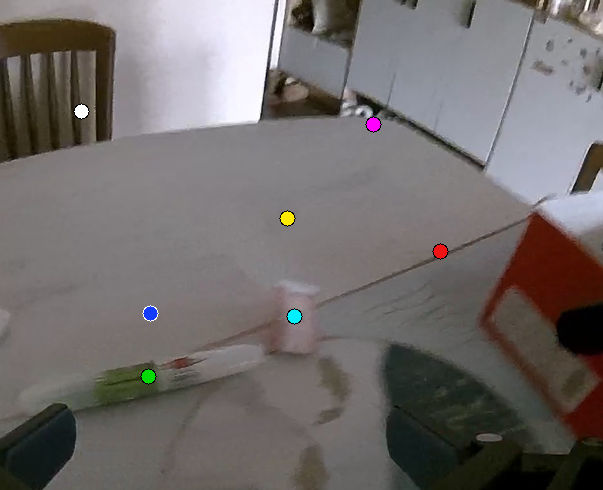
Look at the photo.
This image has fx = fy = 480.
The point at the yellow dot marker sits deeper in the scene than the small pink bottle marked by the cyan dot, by 0.131 m.
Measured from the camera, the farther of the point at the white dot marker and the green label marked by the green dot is the point at the white dot marker.
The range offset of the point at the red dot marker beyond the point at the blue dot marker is 0.132 m.
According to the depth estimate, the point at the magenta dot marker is 0.658 m from the camera.
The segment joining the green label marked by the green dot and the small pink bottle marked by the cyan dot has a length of 0.096 m.
